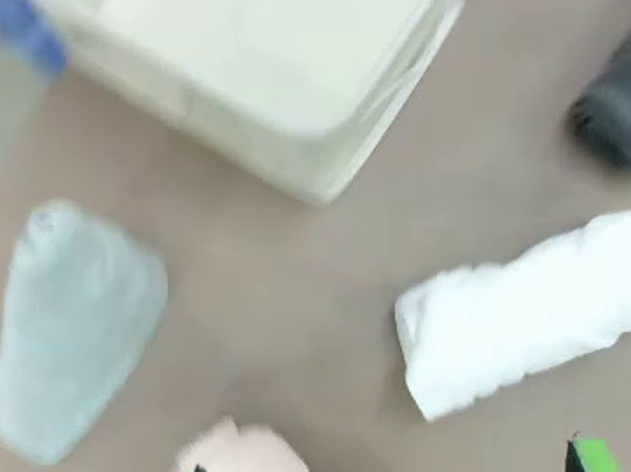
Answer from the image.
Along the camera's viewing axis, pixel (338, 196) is 48.8 cm out.
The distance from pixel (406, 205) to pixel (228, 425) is 21.2 cm.
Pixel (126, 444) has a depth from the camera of 45.9 cm.
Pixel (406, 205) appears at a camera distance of 48.6 cm.
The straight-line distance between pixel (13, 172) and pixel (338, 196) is 27.6 cm.
